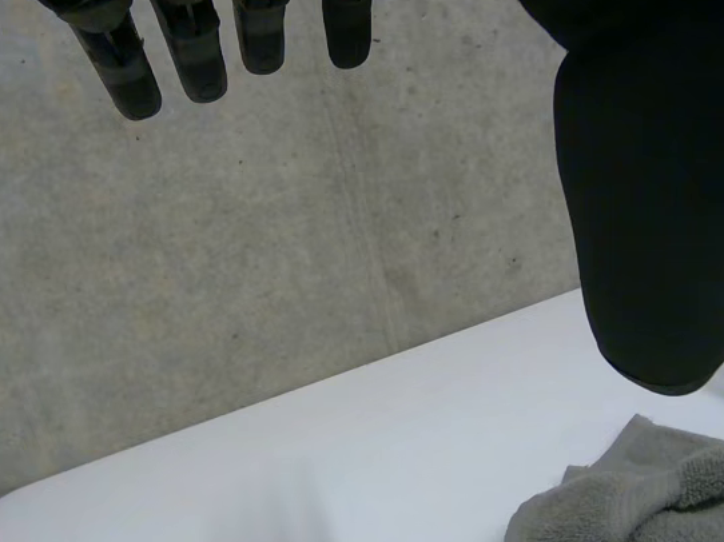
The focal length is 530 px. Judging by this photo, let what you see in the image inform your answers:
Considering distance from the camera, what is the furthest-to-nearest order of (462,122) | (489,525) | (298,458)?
1. (462,122)
2. (298,458)
3. (489,525)

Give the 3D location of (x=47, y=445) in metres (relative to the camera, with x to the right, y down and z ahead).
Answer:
(-0.400, 0.222, 0.669)

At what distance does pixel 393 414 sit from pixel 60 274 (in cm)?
43.6

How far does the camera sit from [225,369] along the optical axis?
2.325 feet

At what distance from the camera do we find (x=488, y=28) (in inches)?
28.19

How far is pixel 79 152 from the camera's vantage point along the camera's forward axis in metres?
0.616

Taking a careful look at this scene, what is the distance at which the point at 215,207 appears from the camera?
667 millimetres

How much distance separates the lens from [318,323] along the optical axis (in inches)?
28.80

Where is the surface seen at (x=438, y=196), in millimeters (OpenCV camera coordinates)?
(109, -106, 744)

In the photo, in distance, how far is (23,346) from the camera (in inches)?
25.23

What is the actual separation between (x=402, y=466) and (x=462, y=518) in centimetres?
9.2

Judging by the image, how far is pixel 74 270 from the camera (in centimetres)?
63.9

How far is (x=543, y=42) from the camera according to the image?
0.742 meters

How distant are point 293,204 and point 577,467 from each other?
448 mm

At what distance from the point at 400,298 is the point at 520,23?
42.5 centimetres

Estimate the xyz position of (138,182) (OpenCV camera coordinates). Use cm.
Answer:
(-27.3, -10.9, 63.8)

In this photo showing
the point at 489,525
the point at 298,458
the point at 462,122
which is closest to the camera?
the point at 489,525

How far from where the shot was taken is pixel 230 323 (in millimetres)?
700

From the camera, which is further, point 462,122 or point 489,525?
point 462,122

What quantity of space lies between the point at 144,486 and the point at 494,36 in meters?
0.733

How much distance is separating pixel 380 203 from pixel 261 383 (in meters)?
0.298

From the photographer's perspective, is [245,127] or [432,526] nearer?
[432,526]

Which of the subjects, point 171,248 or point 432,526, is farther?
point 171,248
